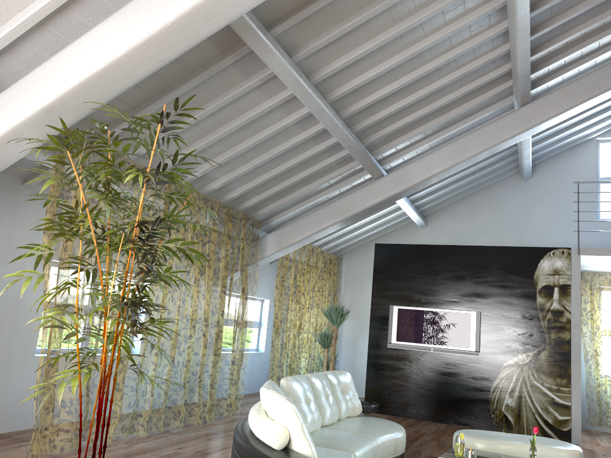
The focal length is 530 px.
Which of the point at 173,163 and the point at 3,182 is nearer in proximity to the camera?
the point at 173,163

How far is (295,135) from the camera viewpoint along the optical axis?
19.2ft

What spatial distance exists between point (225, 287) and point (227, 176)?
800 cm

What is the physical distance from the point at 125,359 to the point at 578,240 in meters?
9.78

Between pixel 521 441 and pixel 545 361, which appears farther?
pixel 545 361

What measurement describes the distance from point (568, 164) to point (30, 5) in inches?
340

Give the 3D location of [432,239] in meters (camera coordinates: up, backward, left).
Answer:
(-0.19, -9.86, -2.37)

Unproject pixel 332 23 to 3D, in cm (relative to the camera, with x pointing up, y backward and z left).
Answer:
(171, -440, -22)

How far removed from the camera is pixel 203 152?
5.54 meters

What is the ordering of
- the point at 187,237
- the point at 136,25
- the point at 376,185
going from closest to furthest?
the point at 136,25 → the point at 376,185 → the point at 187,237

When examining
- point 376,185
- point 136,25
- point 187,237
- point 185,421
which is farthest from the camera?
point 187,237

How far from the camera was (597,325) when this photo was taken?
12993 millimetres

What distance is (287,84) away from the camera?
14.8 feet

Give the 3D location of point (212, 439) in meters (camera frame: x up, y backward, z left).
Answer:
(-2.09, -5.25, 0.92)

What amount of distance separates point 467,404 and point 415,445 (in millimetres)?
1940

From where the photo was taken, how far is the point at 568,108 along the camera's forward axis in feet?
20.6

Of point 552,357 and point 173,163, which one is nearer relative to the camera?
point 173,163

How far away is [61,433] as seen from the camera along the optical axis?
25.1 ft

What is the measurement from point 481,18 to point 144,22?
3.25 m

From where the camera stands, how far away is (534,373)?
23.9 ft

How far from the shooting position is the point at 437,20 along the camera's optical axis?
191 inches

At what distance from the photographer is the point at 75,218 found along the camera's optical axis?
121 inches

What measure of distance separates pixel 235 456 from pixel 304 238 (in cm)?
439
